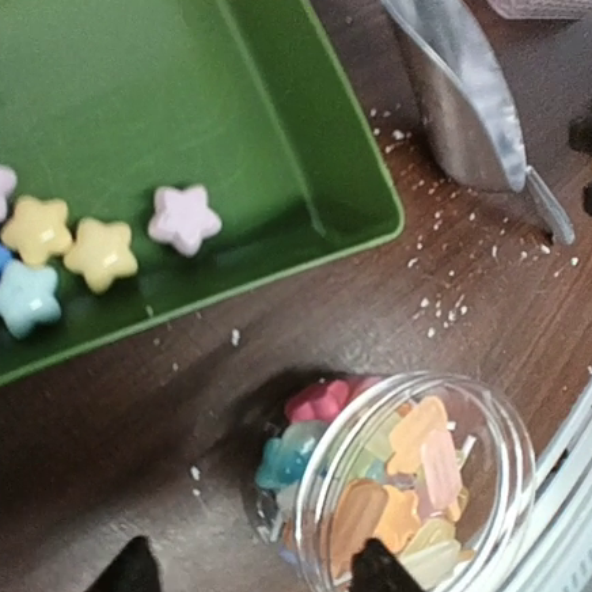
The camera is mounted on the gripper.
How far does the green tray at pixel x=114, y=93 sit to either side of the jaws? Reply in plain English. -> Estimate: 5.3 cm to the left.
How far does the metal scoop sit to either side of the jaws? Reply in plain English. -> Estimate: 7.1 cm to the right.
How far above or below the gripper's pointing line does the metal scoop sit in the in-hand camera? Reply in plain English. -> Jog 10.2 cm up.
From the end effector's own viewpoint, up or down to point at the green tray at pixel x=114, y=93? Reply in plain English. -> Up, in the camera frame.
